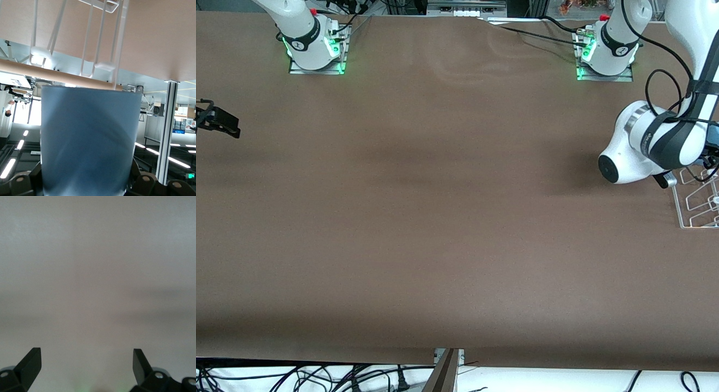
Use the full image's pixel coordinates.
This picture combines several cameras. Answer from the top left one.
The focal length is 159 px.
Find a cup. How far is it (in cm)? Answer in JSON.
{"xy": [89, 139], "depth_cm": 9.6}
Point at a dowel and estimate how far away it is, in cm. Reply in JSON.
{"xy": [29, 69], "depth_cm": 18.9}
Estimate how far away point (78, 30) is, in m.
0.416
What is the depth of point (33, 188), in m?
0.104
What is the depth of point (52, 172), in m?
0.105
